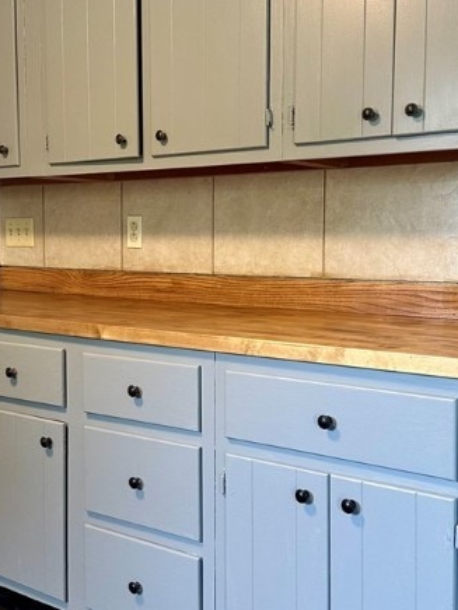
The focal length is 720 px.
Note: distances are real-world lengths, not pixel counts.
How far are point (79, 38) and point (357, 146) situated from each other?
3.26 feet

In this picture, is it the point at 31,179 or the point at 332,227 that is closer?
the point at 332,227

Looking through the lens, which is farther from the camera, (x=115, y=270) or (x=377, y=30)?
(x=115, y=270)

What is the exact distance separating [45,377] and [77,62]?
97 centimetres

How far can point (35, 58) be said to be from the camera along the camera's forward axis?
2292 millimetres

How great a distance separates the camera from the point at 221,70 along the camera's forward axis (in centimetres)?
190

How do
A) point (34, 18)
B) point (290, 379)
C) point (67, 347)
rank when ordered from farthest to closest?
point (34, 18)
point (67, 347)
point (290, 379)

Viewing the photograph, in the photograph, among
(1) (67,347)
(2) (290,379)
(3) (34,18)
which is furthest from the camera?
(3) (34,18)

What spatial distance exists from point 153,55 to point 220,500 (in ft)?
4.02

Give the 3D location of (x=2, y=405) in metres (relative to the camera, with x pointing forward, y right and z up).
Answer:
(2.09, -0.66, -0.29)

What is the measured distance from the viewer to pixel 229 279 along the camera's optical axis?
2.25 meters

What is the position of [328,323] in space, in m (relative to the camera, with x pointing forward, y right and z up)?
(1.79, 0.24, -0.05)

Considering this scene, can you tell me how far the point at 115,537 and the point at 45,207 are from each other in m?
1.37

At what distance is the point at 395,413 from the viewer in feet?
4.58

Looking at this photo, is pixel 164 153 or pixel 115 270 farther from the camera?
pixel 115 270

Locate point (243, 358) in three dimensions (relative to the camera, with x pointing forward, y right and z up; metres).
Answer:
(1.59, 0.03, -0.12)

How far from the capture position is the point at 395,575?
4.72ft

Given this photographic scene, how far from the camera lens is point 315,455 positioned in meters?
1.51

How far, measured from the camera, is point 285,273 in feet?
7.10

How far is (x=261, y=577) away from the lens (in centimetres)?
162

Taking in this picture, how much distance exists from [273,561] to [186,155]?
108 cm

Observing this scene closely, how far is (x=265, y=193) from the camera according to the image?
2.19m

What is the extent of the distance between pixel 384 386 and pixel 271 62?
0.90 meters
